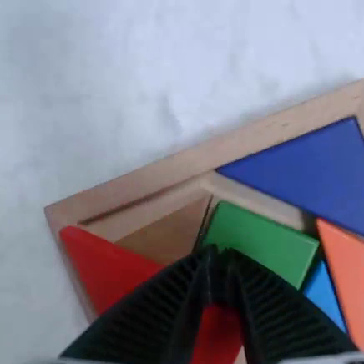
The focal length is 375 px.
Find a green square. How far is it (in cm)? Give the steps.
Pixel: (260, 238)
Edges: (209, 222), (311, 265)
Span in pixels = sqrt((311 - 209)^2 + (265 - 222)^2) = 111 px
Physical span: about 3.9 cm
Depth = focal length * physical span / span in pixels = 375 * 3.9 / 111 = 13.2 cm
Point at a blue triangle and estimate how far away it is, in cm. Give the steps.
Pixel: (311, 171)
Edges: (311, 213), (353, 118)
Span in pixels = sqrt((353 - 311)^2 + (213 - 118)^2) = 104 px
Physical span: about 3.5 cm
Depth = focal length * physical span / span in pixels = 375 * 3.5 / 104 = 12.6 cm
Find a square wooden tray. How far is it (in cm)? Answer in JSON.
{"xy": [277, 125], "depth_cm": 13.0}
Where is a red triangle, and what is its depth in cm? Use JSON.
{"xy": [106, 267], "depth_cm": 13.7}
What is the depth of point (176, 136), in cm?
13.9
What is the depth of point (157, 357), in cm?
8.2
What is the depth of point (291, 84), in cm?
13.5
